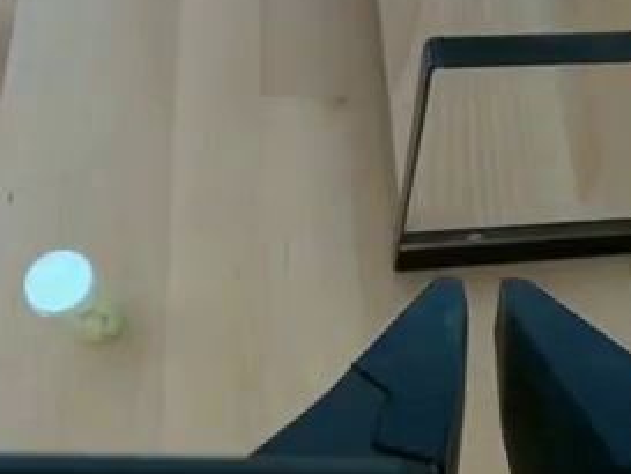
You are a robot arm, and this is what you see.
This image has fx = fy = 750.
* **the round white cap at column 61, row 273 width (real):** 3 centimetres
